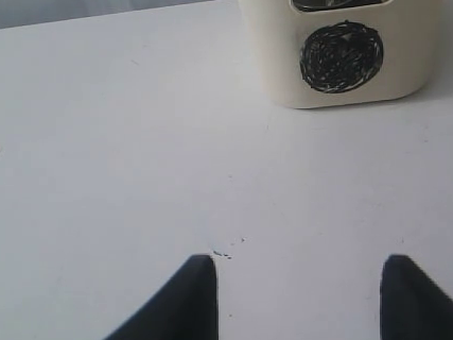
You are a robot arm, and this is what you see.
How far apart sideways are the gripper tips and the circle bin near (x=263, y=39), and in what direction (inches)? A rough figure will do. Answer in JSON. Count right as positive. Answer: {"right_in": -1}
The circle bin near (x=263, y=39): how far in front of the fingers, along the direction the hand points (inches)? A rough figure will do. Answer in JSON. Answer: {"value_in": 11}
